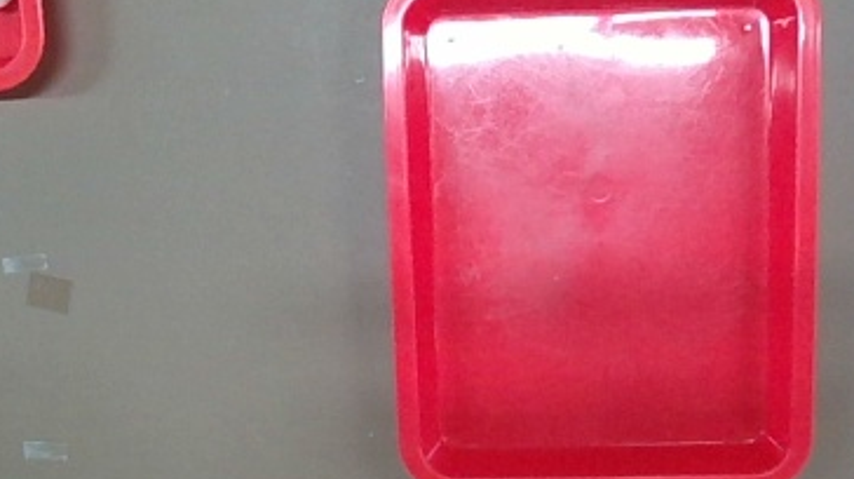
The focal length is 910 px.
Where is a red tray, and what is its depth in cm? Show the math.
Position in the image: (599, 130)
Edge pixels: (393, 232), (816, 225)
Apparent size = √((816 − 393)² + (232 − 225)²) = 423 px
True size ≈ 26.0 cm
Depth = focal length × true size / apparent size = 910 × 26.0 / 423 = 55.9 cm
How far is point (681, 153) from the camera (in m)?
0.580
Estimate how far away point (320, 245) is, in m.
0.600
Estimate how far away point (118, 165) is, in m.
0.599
